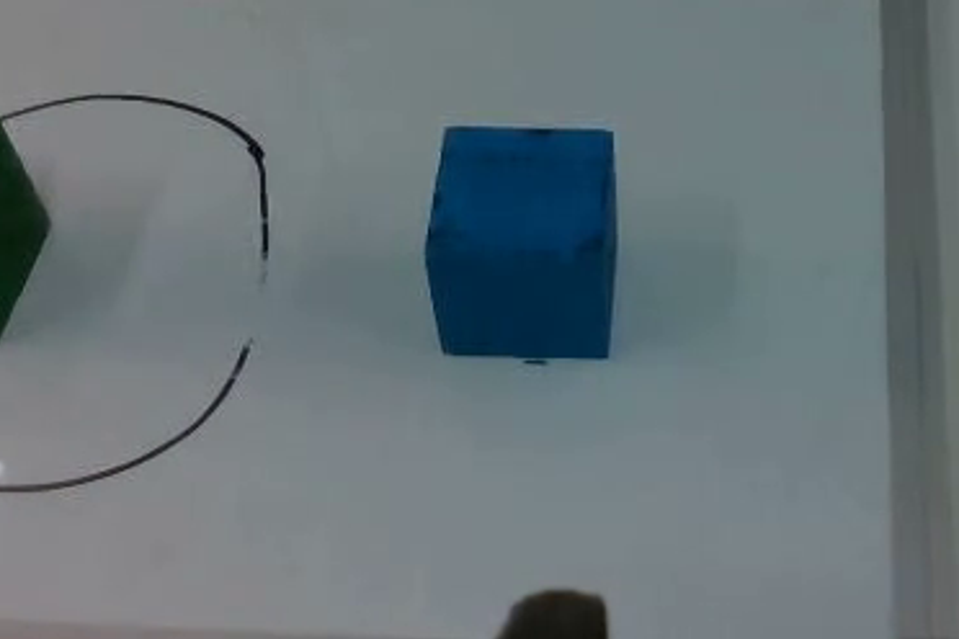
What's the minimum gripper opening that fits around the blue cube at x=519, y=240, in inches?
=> 2.0 in.
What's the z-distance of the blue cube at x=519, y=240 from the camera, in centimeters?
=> 42.7 cm.
